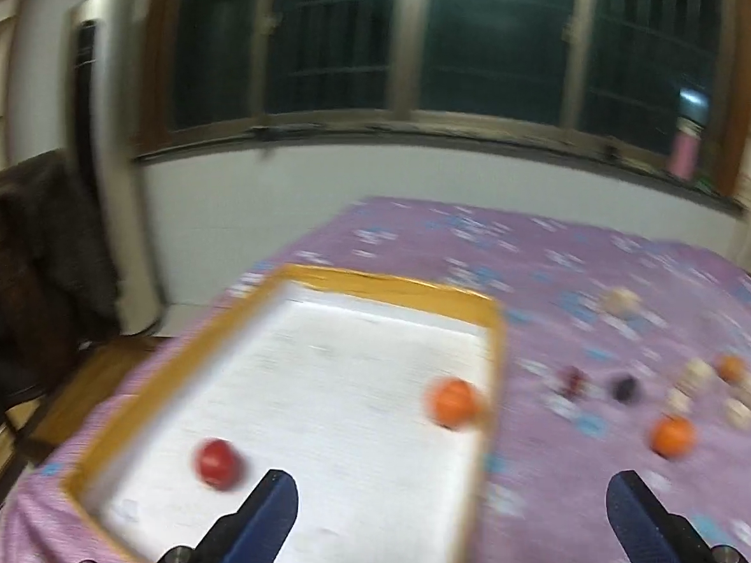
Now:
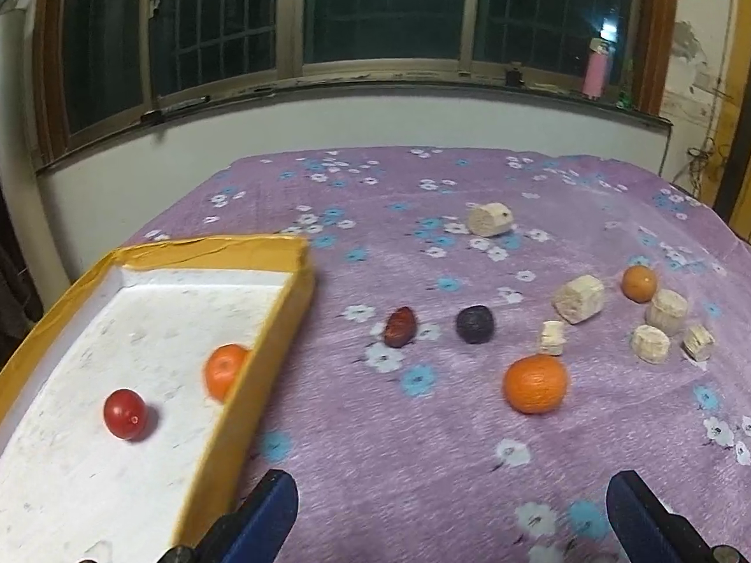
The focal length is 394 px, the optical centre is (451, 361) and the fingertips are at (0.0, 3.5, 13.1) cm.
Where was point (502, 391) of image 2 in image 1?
[649, 440]
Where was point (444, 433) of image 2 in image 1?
[615, 465]
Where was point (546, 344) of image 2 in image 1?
[675, 409]
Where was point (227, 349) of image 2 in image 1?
[457, 383]
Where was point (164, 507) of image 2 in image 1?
[402, 506]
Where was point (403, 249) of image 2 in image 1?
[554, 317]
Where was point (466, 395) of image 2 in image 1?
[624, 440]
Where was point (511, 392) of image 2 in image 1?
[660, 441]
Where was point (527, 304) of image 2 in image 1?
[657, 378]
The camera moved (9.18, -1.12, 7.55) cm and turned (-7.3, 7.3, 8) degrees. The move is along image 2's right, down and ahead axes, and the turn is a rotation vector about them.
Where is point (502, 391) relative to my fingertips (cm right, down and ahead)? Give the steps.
In image 1: (649, 440)
Lens distortion: too large to triangulate
Depth: about 22.0 cm
Right of the camera = (x - centre x) * depth / focal length = (502 - 451) * 22.0 / 394 = 2.8 cm
Down from the camera = (y - centre y) * depth / focal length = (391 - 361) * 22.0 / 394 = 1.7 cm
Offset = (right, down, depth) - fingertips = (2.8, 1.7, 22.0) - (0.0, 3.5, 13.1) = (2.8, -1.8, 8.9) cm
Is that point where the fingertips would close? no
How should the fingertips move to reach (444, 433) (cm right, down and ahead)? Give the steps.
In image 1: (615, 465)
Lens distortion: too large to triangulate
Depth: about 19.7 cm
Right of the camera = (x - centre x) * depth / focal length = (444 - 451) * 19.7 / 394 = -0.4 cm
Down from the camera = (y - centre y) * depth / focal length = (433 - 361) * 19.7 / 394 = 3.6 cm
Offset = (right, down, depth) - fingertips = (-0.4, 3.6, 19.7) - (0.0, 3.5, 13.1) = (-0.4, 0.1, 6.6) cm
Is that point where the fingertips would close? no
